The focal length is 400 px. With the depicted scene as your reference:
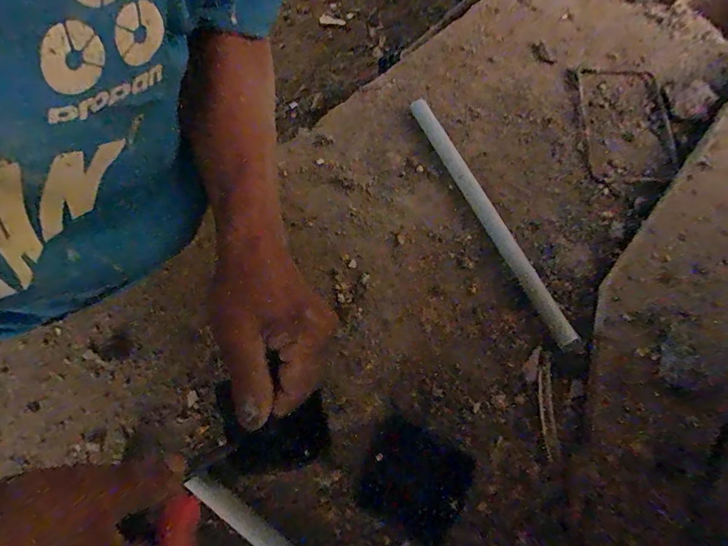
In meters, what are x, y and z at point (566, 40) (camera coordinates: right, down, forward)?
(0.233, -0.267, 0.463)

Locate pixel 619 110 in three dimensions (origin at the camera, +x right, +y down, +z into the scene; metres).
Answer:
(0.281, -0.179, 0.443)

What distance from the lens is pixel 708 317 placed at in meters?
0.354

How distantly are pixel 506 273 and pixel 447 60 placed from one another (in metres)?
0.254

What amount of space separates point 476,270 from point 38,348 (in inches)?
15.60

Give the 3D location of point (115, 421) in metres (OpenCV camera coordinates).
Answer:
(-0.206, 0.123, 0.334)

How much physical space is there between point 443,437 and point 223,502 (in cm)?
18.3

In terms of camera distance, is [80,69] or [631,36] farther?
[631,36]

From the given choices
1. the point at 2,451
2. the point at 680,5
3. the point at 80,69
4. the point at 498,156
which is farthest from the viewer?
the point at 680,5

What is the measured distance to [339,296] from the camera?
1.214ft

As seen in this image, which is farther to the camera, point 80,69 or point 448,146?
point 448,146

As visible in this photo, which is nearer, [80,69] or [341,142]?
[80,69]

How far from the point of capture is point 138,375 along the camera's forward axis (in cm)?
34.6

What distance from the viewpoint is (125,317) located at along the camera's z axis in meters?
0.359

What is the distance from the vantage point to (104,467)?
324 mm

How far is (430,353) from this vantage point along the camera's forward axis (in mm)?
363

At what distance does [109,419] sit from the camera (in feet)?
1.096

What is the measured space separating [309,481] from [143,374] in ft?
0.553

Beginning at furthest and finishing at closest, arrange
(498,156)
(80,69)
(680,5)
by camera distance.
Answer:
(680,5), (498,156), (80,69)

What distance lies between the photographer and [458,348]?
0.364 m

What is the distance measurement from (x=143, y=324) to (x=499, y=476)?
1.082ft

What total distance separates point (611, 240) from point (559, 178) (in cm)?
8.1

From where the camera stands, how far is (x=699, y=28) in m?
0.477
